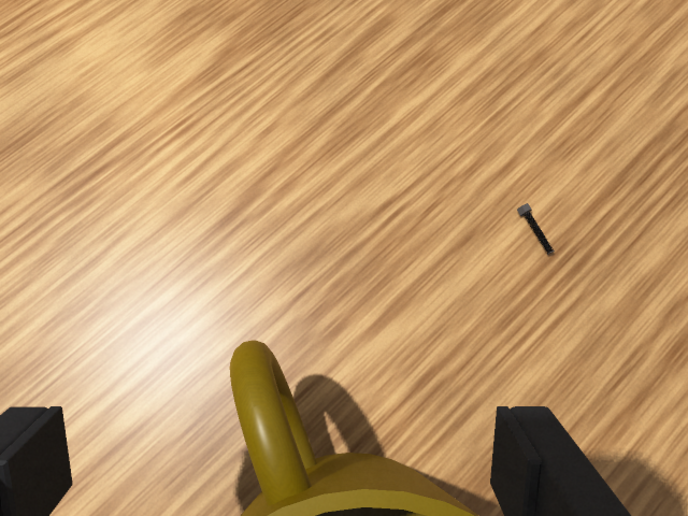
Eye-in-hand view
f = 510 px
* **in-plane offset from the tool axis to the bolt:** Right by 8.6 centimetres / up by 2.2 centimetres
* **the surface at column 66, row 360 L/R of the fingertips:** Left
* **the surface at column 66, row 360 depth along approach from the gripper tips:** 8.2 centimetres
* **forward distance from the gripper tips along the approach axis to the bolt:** 10.6 centimetres
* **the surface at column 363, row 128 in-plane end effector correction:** Right by 2.1 centimetres / up by 5.8 centimetres
